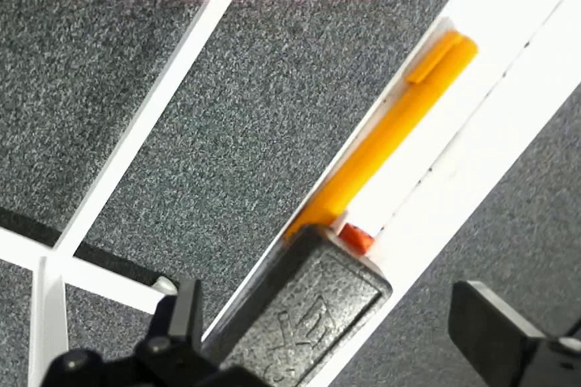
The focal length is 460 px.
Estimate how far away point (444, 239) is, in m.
0.27
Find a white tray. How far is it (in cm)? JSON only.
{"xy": [471, 167], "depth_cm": 26.6}
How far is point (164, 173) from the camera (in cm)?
103.8
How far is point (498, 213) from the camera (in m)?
1.51
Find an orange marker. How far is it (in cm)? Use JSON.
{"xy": [388, 134], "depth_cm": 23.9}
